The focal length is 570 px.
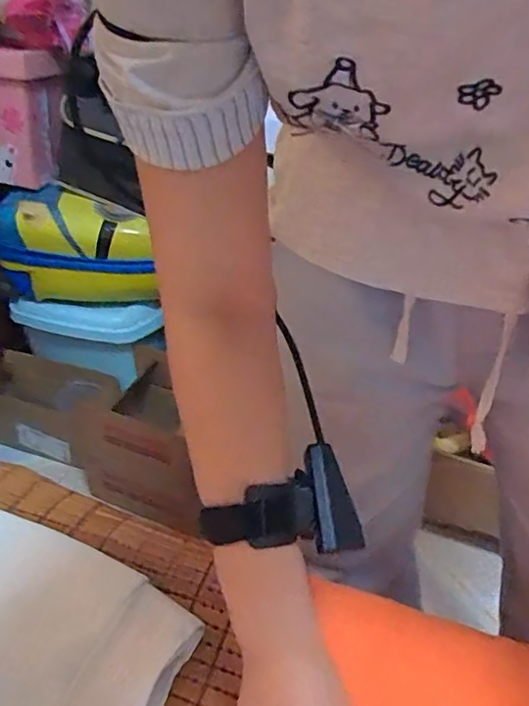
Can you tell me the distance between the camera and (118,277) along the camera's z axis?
120.8cm

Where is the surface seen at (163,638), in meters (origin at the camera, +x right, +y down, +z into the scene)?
(-0.073, 0.202, 0.408)

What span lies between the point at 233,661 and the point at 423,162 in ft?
1.221

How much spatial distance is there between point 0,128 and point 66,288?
33.4 centimetres

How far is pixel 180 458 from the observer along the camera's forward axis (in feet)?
3.736

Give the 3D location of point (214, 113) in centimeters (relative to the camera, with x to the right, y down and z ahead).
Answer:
(-2.4, -11.0, 26.1)

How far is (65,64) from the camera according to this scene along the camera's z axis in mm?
1024

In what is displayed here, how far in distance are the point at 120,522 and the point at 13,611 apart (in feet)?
0.409

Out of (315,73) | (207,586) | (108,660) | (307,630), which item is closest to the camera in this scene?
(315,73)

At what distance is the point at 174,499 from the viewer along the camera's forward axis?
1.099 metres

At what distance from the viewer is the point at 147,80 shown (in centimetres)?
25.0

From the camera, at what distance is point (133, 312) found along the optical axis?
121.8 cm

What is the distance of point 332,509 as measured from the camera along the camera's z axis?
379mm

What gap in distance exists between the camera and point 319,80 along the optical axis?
24.5 centimetres

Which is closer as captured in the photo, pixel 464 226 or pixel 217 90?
pixel 217 90

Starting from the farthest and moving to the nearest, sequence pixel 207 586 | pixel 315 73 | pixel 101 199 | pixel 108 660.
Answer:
pixel 101 199 > pixel 207 586 > pixel 108 660 > pixel 315 73

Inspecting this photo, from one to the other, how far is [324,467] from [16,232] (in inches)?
36.09

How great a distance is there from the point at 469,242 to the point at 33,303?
1.013m

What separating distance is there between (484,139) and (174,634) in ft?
1.218

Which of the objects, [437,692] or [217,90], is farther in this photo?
[437,692]

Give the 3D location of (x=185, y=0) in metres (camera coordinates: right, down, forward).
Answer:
(-0.033, -0.144, 0.230)

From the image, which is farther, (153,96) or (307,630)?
(307,630)

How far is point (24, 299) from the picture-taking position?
3.814 ft
